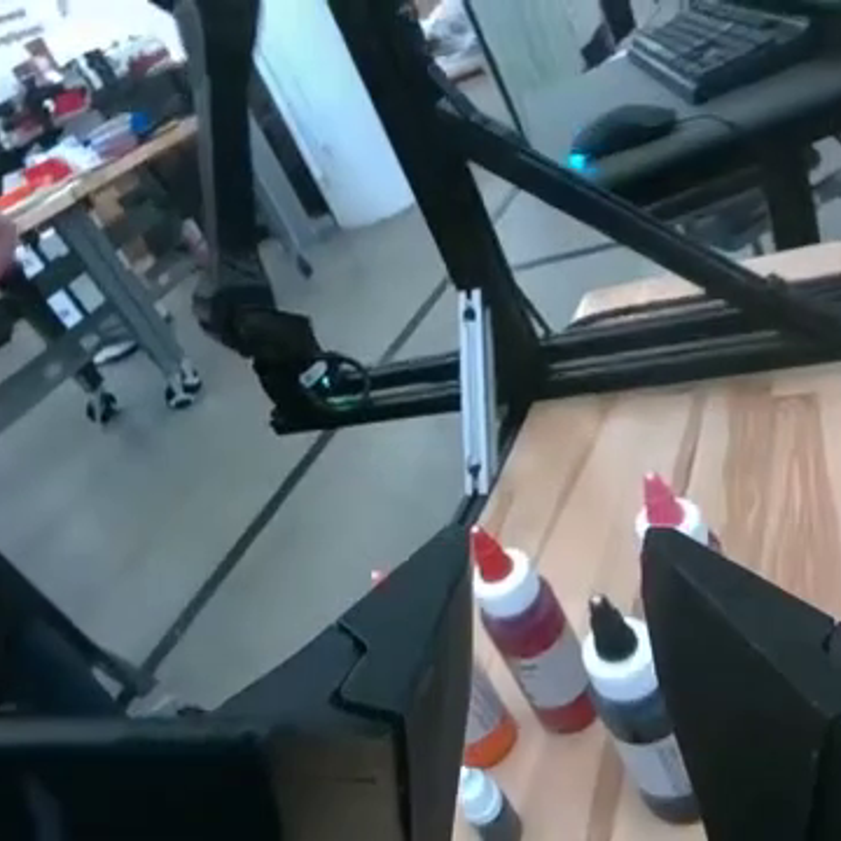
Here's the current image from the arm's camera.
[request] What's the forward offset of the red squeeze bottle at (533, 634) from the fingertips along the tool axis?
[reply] 0.179m.
